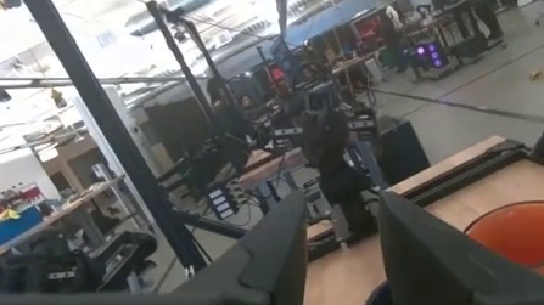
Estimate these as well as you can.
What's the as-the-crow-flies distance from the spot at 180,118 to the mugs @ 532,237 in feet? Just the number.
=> 7.5
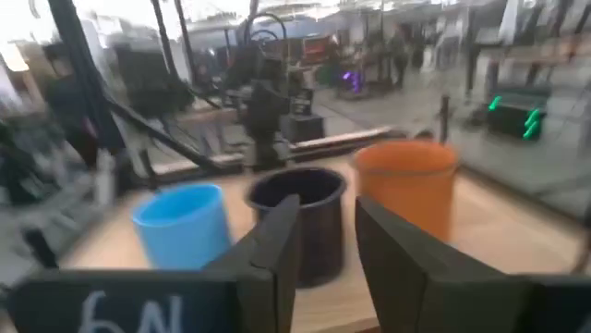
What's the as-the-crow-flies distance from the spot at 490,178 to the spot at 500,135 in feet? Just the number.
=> 9.7
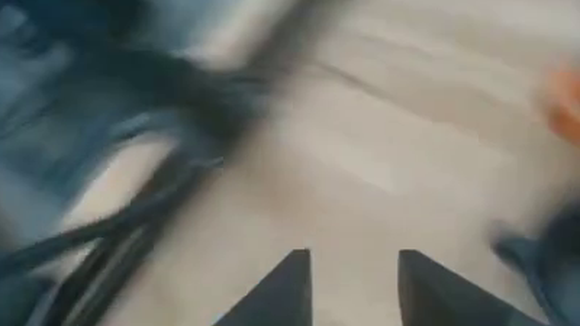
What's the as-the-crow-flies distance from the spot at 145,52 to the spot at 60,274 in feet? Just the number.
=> 1.1
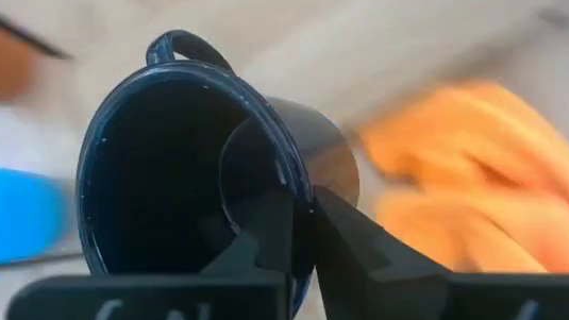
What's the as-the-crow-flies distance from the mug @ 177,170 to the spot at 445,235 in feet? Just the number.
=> 0.6
